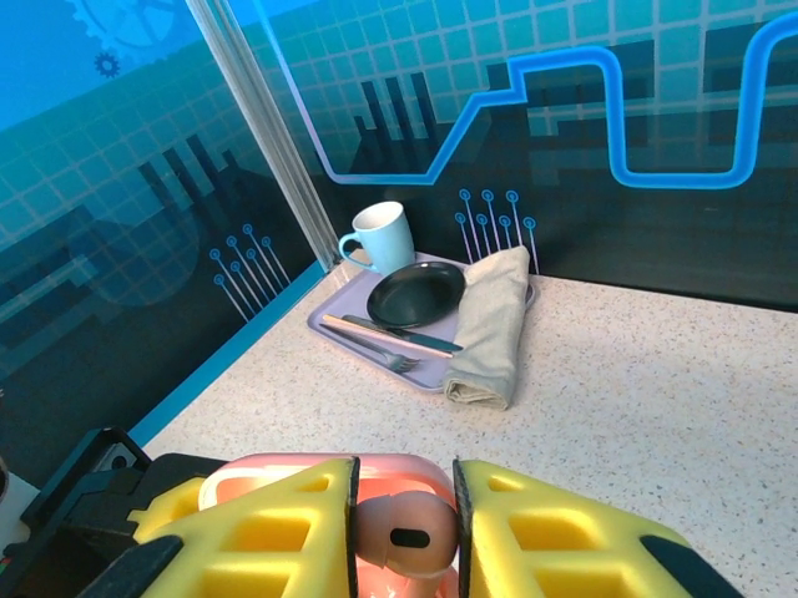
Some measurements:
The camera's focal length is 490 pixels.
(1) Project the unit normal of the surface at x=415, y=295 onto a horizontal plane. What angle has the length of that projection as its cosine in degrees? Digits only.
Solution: 88
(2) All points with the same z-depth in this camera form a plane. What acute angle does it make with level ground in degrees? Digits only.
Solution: 56
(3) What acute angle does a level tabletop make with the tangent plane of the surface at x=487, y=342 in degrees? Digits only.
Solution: 13
